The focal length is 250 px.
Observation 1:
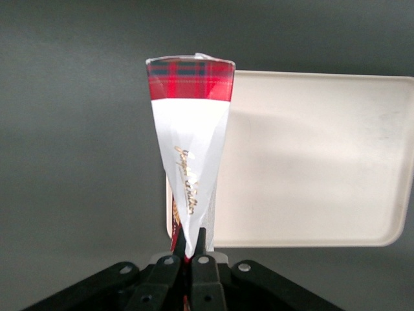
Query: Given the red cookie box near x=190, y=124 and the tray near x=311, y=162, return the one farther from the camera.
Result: The tray
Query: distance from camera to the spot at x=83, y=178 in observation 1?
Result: About 377 millimeters
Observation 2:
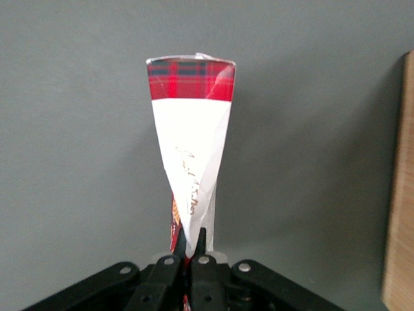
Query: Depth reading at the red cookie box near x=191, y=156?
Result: About 125 millimeters
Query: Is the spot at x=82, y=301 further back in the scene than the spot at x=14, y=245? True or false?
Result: False
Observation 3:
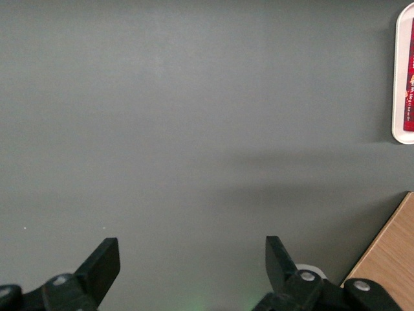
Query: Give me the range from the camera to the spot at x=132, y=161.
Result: About 571 millimeters
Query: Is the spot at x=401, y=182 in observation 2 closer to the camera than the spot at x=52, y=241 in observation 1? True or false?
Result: True
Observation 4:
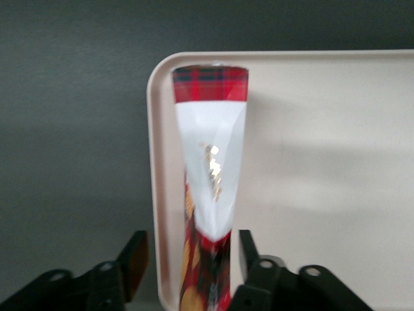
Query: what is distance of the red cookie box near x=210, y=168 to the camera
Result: About 135 millimeters
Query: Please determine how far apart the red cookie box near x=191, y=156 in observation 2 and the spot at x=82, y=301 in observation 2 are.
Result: About 74 millimeters
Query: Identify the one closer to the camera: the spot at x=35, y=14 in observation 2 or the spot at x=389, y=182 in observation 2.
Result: The spot at x=35, y=14 in observation 2
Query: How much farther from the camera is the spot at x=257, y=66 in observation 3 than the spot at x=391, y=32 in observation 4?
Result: 287 millimeters
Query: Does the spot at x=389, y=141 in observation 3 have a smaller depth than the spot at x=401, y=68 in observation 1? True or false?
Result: False
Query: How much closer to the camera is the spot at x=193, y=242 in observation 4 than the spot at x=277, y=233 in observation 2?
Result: 197 millimeters
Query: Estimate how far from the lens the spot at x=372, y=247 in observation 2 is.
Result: About 364 millimeters
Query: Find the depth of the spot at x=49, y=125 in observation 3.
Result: About 561 millimeters
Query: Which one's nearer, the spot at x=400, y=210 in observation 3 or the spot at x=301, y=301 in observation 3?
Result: The spot at x=301, y=301 in observation 3
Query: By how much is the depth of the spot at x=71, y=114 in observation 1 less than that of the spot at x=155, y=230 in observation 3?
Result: 253 millimeters
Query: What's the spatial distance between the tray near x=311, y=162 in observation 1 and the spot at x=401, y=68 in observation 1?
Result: About 185 millimeters
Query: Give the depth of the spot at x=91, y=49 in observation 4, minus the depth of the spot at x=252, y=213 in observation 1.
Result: -166 millimeters
